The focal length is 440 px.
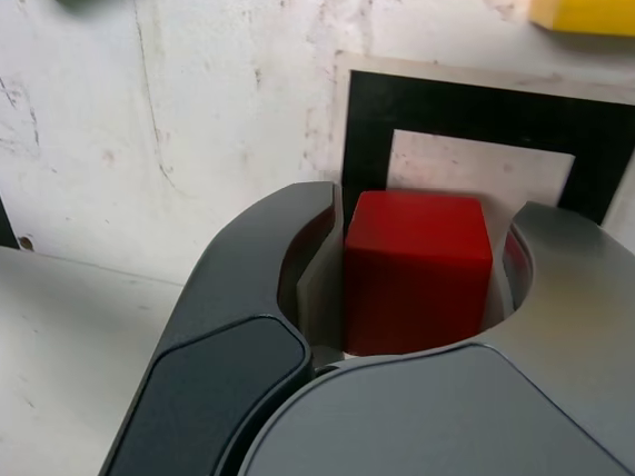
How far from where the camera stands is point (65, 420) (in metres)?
0.314

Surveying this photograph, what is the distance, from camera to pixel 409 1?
0.432 feet

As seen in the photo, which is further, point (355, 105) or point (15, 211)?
point (15, 211)

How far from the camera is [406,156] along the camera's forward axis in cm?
15.6

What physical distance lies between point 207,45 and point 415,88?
0.075m

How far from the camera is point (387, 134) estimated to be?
15.4 centimetres

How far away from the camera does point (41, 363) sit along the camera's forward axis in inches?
11.17

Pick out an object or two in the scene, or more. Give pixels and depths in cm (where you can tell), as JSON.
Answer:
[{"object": "small solid red cube", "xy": [417, 270], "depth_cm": 11.1}, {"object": "small yellow cube", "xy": [613, 2]}]

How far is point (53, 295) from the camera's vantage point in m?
0.246

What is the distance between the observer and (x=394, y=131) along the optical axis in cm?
15.3

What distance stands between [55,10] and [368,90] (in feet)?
0.395

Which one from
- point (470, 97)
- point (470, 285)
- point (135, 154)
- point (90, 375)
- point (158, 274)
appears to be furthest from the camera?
point (90, 375)

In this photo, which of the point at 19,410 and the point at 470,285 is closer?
the point at 470,285

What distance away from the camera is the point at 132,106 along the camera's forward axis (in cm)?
17.4

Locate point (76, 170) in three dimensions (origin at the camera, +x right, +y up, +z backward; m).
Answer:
(-0.109, 0.030, -0.198)

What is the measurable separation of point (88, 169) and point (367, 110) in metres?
0.128

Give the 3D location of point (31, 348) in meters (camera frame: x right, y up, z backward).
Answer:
(-0.182, -0.071, -0.278)

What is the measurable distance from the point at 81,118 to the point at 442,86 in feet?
0.477
